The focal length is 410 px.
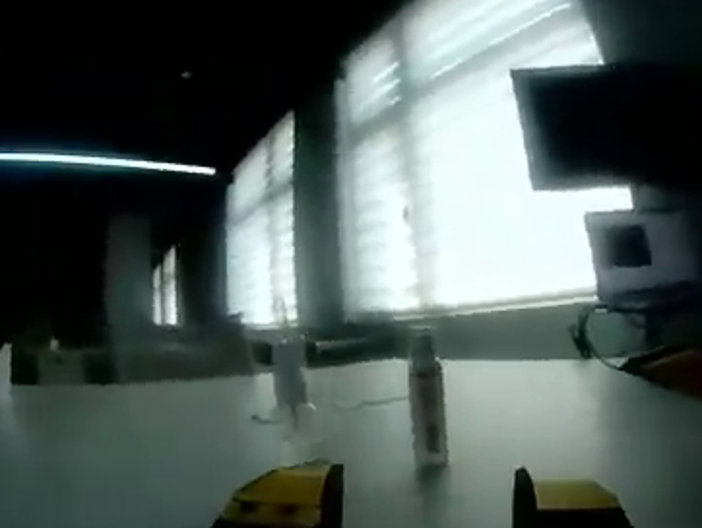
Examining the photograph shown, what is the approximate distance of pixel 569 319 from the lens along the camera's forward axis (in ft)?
4.46

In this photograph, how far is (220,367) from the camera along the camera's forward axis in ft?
3.91

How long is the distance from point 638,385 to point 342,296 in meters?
2.16

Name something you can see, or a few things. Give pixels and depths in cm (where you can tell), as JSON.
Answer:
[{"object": "small white pump bottle", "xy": [429, 398], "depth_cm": 32.1}, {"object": "pale table", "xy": [66, 505]}]

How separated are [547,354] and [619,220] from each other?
2.229 feet

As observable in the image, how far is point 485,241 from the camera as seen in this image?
5.687ft

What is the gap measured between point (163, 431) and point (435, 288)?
1.65m

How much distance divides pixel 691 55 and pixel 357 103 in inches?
80.77

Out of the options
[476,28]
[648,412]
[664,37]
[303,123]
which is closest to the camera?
[648,412]

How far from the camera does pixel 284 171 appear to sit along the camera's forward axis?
3.44 metres

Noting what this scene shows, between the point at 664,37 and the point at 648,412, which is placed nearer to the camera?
the point at 648,412

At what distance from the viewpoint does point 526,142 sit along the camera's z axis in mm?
987

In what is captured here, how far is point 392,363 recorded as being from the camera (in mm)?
1278

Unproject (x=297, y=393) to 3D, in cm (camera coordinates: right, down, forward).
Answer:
(-3.9, 8.9, 27.6)

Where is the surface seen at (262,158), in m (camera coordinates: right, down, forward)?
(-0.870, -1.025, 3.867)

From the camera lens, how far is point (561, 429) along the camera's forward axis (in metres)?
0.36

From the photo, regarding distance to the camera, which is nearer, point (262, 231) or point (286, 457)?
point (286, 457)

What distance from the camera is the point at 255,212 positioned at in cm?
393.2
